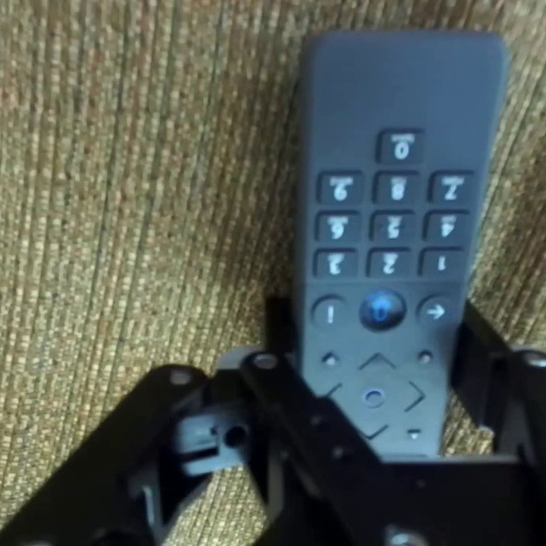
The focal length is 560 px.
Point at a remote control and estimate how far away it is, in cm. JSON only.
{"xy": [400, 88], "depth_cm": 11.8}
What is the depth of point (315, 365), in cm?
14.3
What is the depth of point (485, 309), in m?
0.165
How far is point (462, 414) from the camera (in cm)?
17.6
